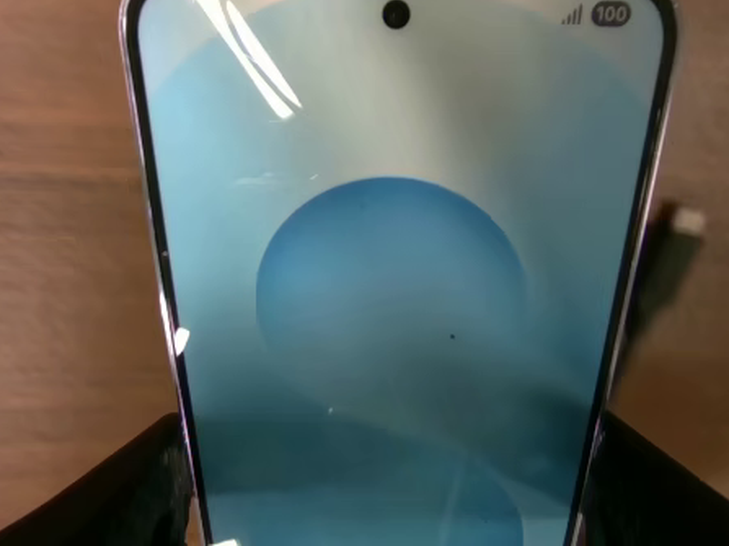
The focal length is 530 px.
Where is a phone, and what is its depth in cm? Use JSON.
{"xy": [398, 116], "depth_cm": 7.2}
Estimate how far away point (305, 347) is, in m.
0.084
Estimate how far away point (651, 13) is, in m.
0.068
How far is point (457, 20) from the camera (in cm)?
6.8
